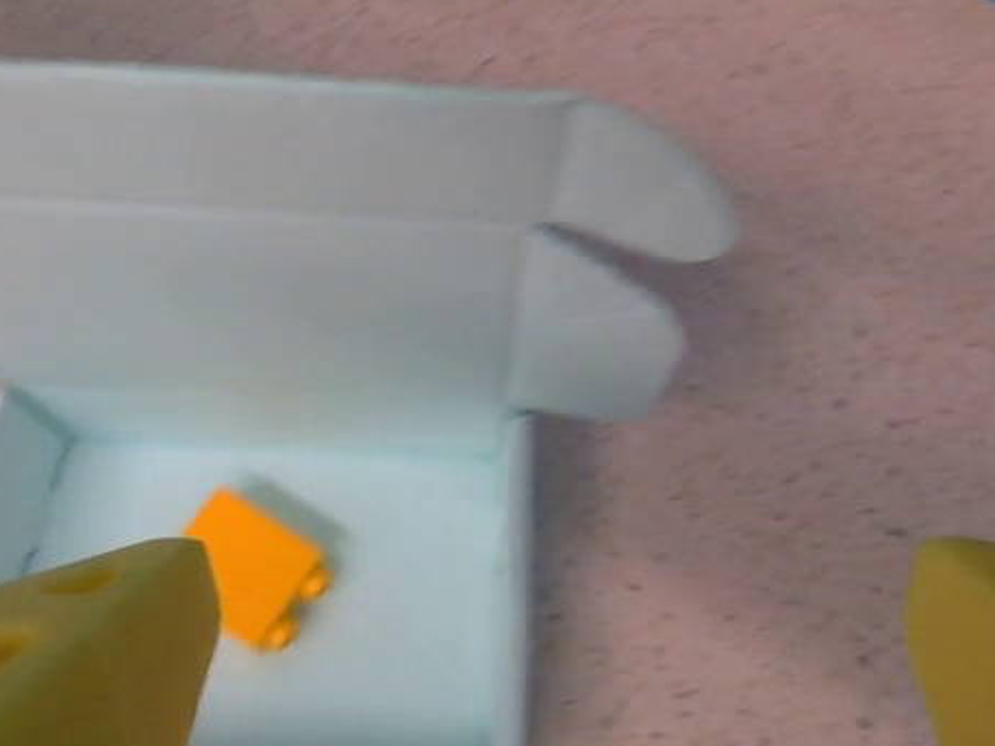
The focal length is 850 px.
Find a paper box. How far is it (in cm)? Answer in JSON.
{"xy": [305, 290], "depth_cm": 18.6}
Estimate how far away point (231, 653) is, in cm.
24.7
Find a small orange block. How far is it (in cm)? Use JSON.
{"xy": [270, 570], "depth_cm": 24.4}
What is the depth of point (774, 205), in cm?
34.8
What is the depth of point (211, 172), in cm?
14.7
